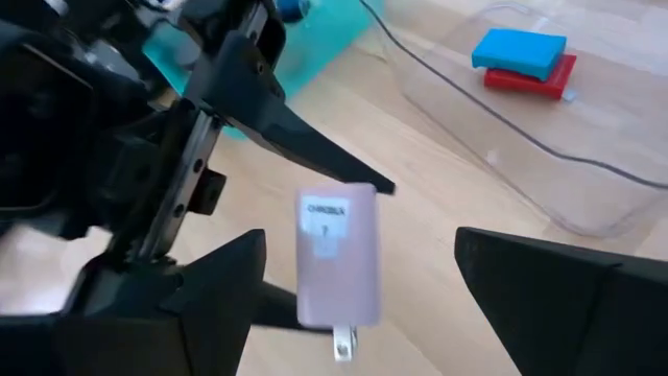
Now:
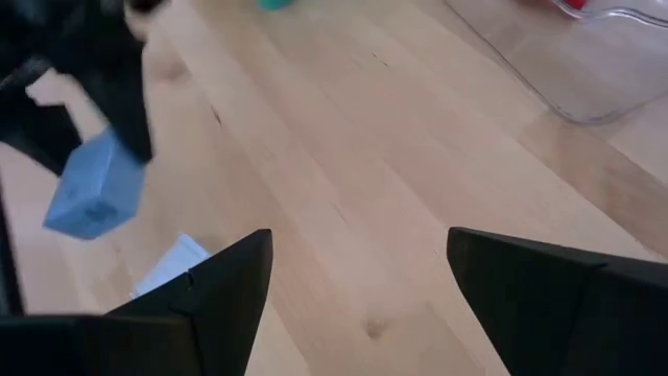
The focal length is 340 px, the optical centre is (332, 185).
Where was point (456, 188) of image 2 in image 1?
[464, 339]
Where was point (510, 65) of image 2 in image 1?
[497, 169]
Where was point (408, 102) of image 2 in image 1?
[393, 233]
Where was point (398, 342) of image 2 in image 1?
out of view
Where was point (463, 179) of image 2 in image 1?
[470, 325]
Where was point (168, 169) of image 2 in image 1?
hidden
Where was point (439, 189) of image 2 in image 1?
[445, 342]
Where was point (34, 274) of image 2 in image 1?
out of view
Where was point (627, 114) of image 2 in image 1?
[648, 215]
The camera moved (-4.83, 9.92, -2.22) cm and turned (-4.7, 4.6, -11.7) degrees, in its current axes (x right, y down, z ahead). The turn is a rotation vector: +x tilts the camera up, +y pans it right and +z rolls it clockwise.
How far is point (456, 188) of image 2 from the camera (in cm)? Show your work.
In image 1: (464, 339)
Lens distortion: small
Without the rotation = (464, 339) rotated by (4.7, -4.6, 11.7) degrees = (401, 323)
Disparity in y = 323 - 188 = 135 px
Pixels from centre = 323 - 185 = 138 px
Depth = (focal length · move down - pixels from centre · move ahead) / disparity = (340 · 9.92 - 138 · (-2.22)) / 135 = (3372.8 - (-306.36)) / 135 = 3679.16 / 135 = 27.3 cm
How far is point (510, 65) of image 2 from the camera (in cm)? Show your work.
In image 1: (497, 169)
Lens distortion: small
Without the rotation = (497, 169) rotated by (4.7, -4.6, 11.7) degrees = (468, 172)
Disparity in y = 172 - 65 = 107 px
Pixels from centre = 172 - 185 = -13 px
Depth = (focal length · move down - pixels from centre · move ahead) / disparity = (340 · 9.92 - (-13) · (-2.22)) / 107 = (3372.8 - 28.86) / 107 = 3343.94 / 107 = 31.3 cm
